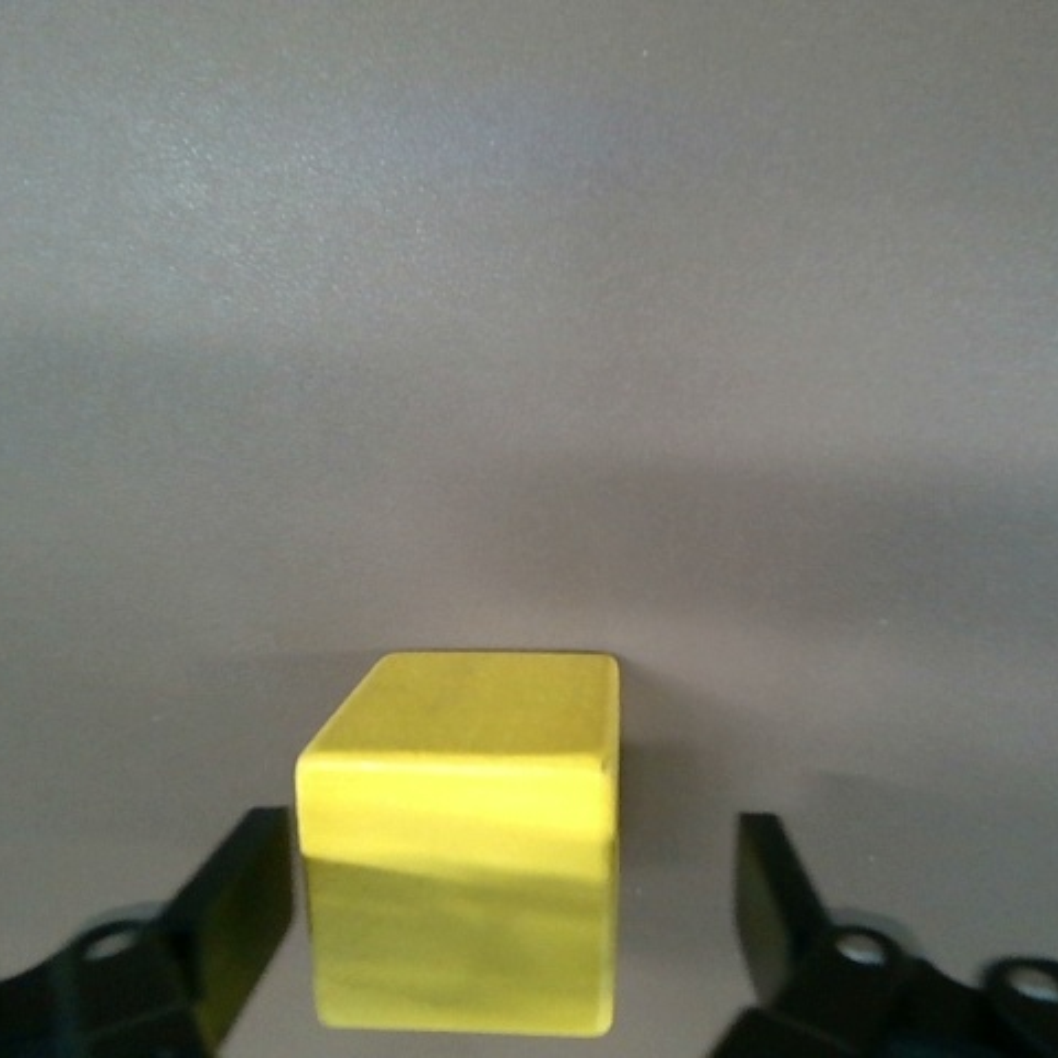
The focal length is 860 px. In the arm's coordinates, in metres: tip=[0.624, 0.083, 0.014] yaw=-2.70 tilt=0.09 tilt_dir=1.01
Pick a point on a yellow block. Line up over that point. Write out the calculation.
Yellow block: pixel (457, 865)
Spot straight below the gripper: (522, 842)
Offset right in the image ≈ -0.005 m
Offset up in the image ≈ 0.016 m (measured parallel to the ground, though from here the point appears below the landing spot)
Image right, in the arm's axes = (cos(yaw), sin(yaw)) = (cos(-2.70), sin(-2.70)) = (-0.904, -0.427)
Image up, in the arm's axes = (-sin(yaw), cos(yaw)) = (0.427, -0.904)
Move = offset right * image right + offset up * image up = -0.005 * (-0.904, -0.427) + 0.016 * (0.427, -0.904) = (0.011, -0.012) m
New position = tip + move = (0.624, 0.083) + (0.011, -0.012) = (0.635, 0.071) m
Length of the move = sqrt(0.011^2 + (-0.012)^2) = 0.016 m
Lined up before the move (within 0.02 m)? 0.016 < 0.02, so yes
